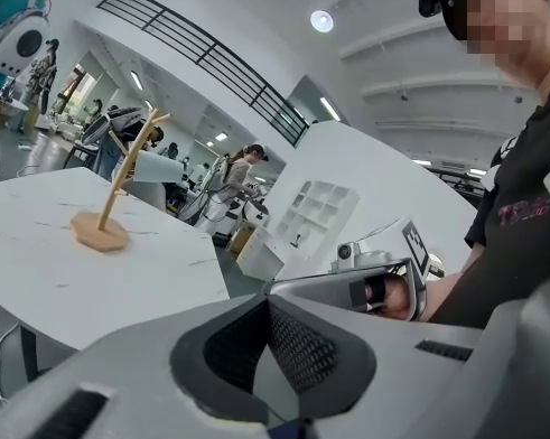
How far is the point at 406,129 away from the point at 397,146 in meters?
0.940

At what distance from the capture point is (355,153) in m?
2.646

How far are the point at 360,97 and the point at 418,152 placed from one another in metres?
3.036

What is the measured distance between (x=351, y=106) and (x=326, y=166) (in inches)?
120.55

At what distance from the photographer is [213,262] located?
0.612m

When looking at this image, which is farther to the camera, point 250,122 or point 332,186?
point 250,122

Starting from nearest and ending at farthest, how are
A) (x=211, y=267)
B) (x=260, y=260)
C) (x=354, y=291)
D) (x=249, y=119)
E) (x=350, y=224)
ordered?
(x=354, y=291), (x=211, y=267), (x=350, y=224), (x=260, y=260), (x=249, y=119)

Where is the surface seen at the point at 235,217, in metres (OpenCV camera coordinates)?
(-0.728, -0.029, 3.095)

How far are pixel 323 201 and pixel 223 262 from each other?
5.980 feet

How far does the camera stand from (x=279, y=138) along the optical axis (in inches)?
154.90

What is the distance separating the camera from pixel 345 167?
105.16 inches

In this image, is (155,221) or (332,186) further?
(332,186)

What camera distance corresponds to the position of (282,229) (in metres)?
2.847

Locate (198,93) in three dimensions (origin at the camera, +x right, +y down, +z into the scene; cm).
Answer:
(-153.3, -256.8, 275.4)

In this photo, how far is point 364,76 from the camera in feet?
11.825

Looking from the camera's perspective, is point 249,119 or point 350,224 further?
point 249,119

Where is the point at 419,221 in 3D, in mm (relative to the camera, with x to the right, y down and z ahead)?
(1662, 34, 1632)

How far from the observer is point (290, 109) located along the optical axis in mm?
3757

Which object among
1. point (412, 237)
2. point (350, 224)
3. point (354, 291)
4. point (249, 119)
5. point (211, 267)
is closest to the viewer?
point (354, 291)

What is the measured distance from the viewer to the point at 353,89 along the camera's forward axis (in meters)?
4.018

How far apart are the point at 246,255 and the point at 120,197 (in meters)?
2.161

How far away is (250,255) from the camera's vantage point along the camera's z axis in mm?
2540

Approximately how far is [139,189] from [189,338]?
4.531 feet
